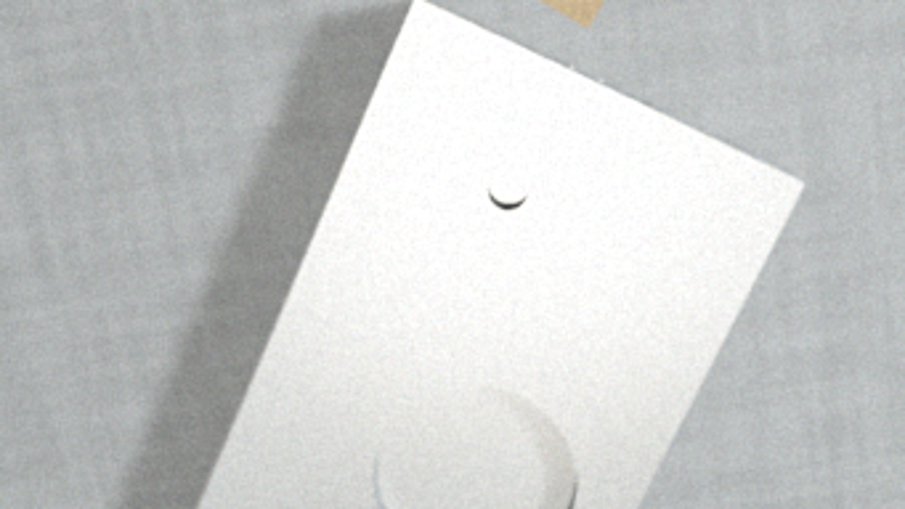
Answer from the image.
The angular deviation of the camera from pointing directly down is 10 deg.
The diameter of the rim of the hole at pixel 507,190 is 0.005 metres.
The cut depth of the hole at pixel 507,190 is 0.010 metres.
